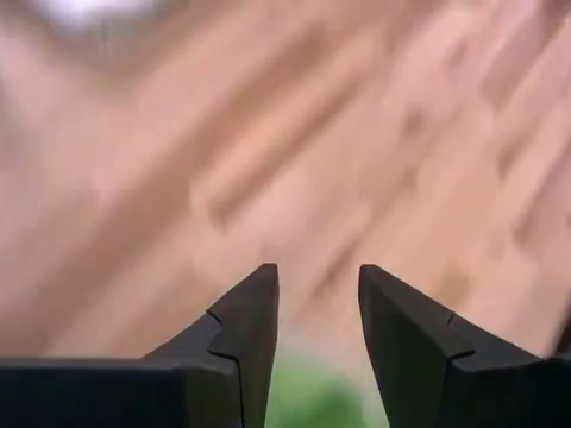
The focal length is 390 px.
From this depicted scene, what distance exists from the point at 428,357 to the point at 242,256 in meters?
0.271

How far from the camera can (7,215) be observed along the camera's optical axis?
288 mm

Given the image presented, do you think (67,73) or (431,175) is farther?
(431,175)

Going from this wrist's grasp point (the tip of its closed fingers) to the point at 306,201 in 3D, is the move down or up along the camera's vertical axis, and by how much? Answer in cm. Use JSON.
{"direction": "up", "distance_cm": 3.1}

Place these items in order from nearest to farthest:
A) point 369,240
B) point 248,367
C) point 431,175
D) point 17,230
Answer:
point 248,367 < point 17,230 < point 369,240 < point 431,175

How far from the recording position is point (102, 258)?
299 mm

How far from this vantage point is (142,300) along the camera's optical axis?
299 millimetres

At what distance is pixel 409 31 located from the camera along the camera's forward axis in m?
0.442

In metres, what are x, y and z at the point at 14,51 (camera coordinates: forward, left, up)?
(0.318, 0.224, 0.134)

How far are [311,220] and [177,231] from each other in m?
0.117

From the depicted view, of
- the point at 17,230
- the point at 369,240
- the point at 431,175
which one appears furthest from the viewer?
the point at 431,175

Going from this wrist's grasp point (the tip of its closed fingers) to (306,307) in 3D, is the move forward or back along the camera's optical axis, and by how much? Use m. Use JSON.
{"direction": "forward", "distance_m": 0.222}

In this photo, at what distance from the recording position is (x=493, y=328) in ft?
1.232

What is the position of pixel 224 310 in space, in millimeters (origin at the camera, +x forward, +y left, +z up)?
(75, 12, -19)

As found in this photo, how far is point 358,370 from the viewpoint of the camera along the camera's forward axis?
1.083 ft

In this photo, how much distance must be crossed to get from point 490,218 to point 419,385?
1.287 ft

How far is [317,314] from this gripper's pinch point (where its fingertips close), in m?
0.233

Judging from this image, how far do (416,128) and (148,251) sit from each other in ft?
0.971

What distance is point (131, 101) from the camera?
33.5 cm

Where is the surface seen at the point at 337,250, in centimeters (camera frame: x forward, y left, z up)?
(35.2, -4.7, -3.3)

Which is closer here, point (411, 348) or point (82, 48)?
point (411, 348)

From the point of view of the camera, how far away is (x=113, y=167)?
12.50 inches

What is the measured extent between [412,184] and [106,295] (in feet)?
0.976

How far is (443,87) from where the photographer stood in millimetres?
435

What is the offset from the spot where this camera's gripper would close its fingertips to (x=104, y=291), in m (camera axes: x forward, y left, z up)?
(0.184, 0.149, -0.039)

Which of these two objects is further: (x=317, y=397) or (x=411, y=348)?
(x=317, y=397)

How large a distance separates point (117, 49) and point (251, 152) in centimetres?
15.0
